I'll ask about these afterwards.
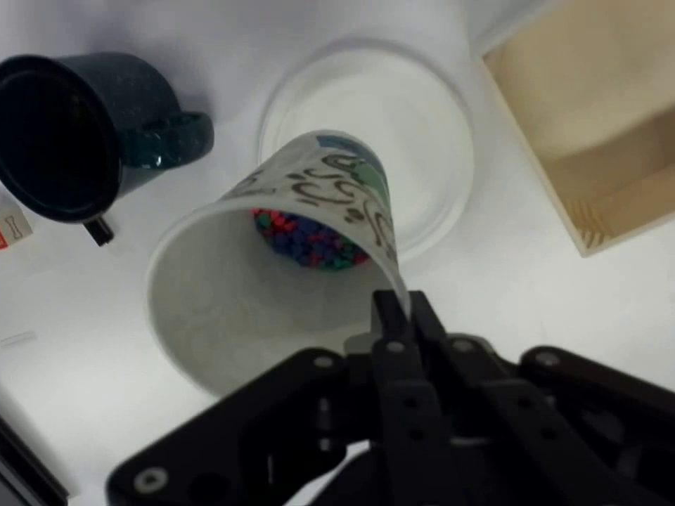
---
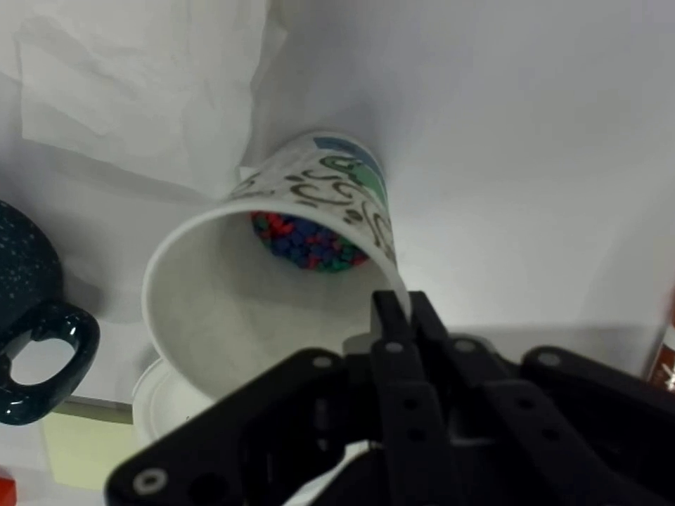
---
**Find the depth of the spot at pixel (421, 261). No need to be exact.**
approximately 27cm

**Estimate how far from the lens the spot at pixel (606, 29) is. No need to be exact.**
approximately 21cm

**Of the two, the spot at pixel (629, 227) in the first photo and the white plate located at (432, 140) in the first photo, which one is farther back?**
the white plate located at (432, 140) in the first photo

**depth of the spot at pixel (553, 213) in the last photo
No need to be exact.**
approximately 25cm

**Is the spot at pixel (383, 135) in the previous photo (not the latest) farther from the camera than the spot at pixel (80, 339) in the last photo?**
yes

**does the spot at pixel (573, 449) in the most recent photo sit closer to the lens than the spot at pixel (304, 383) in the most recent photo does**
yes

